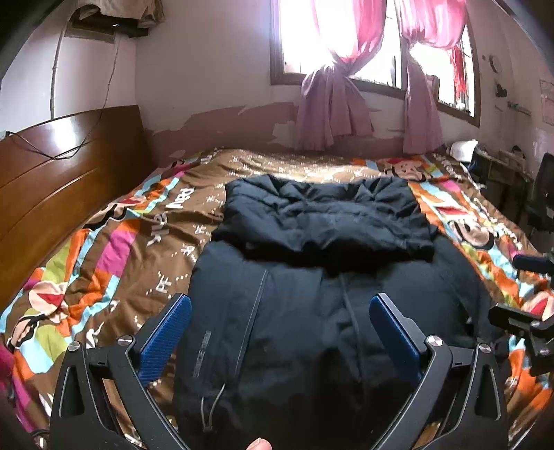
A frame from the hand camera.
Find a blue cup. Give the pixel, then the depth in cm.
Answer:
not in frame
Where along the depth axis is point (132, 322), counting from the camera? No need to be exact.
Answer:
approx. 24 cm
Does this frame include the big dark-blue puffy jacket? (Y/N)
Answer:
Y
